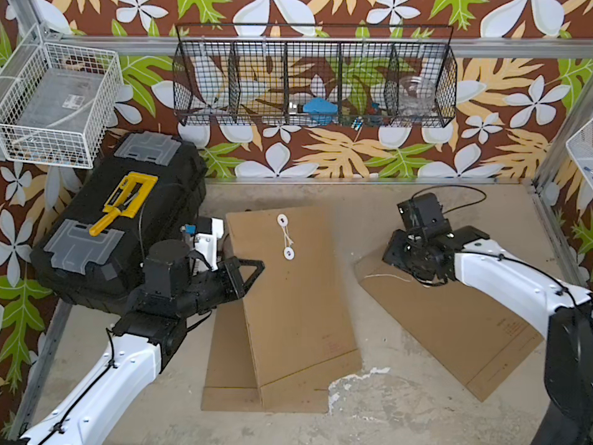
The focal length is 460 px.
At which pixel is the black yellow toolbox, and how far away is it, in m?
(112, 250), 0.866 m
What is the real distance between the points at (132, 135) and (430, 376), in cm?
84.6
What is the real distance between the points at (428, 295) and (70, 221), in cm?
76.9
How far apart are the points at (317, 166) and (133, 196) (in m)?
0.499
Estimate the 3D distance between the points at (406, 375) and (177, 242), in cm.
52.6
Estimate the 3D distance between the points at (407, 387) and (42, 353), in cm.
76.8
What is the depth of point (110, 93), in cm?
91.2
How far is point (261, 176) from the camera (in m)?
1.268
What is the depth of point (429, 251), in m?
0.691
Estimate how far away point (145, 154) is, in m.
1.035
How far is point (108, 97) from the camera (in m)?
0.899
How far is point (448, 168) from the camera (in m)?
1.250
